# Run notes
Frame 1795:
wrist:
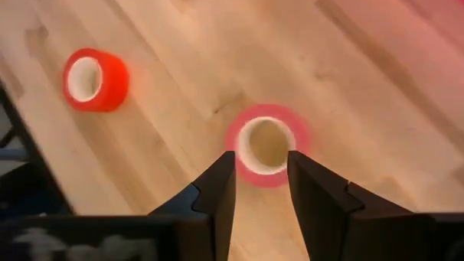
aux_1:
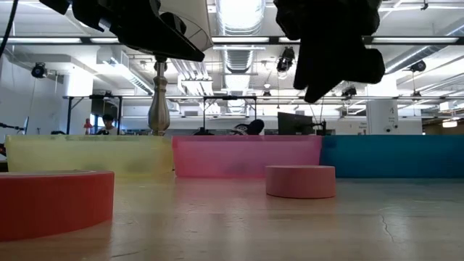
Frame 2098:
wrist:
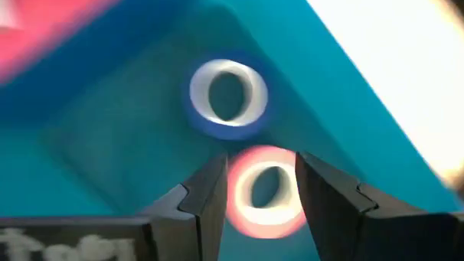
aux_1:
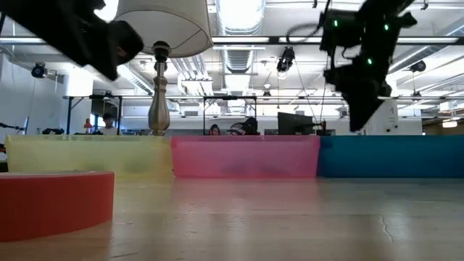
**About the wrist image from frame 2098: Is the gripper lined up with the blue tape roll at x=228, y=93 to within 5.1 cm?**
Yep

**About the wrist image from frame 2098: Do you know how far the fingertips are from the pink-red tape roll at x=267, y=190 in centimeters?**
Something like 8.9 cm.

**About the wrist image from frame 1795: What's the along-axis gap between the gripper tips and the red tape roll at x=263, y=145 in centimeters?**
It's 8.6 cm.

